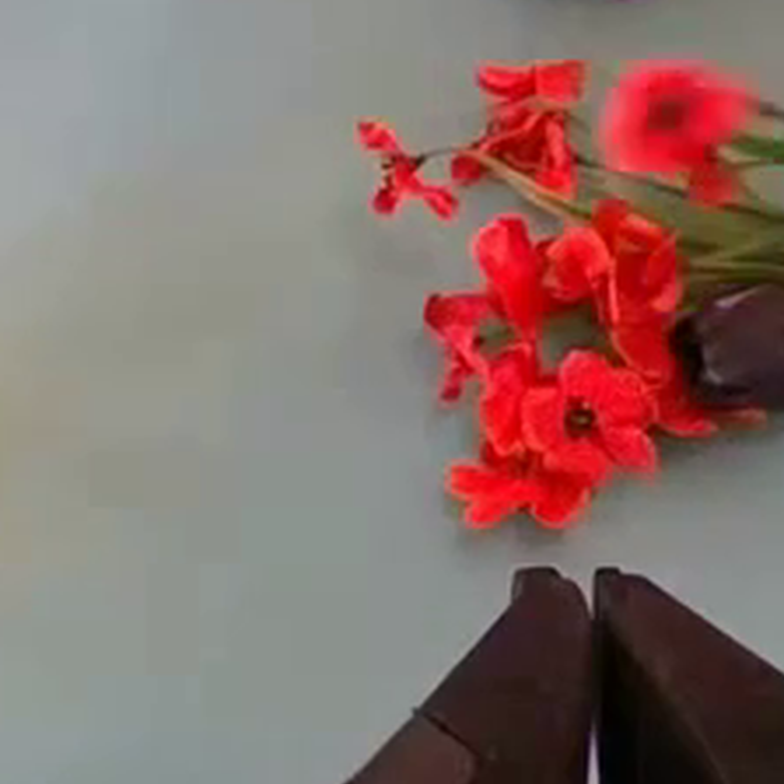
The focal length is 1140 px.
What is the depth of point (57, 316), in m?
0.321
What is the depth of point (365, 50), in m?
0.376
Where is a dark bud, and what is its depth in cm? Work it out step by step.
Position in the image: (761, 344)
Edges: (764, 281), (764, 411)
Size in the image = 411 - 281 = 130 px
Actual size ≈ 3.3 cm
Depth = focal length × actual size / size in the image = 1140 × 3.3 / 130 = 28.9 cm
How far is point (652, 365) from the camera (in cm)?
29.6
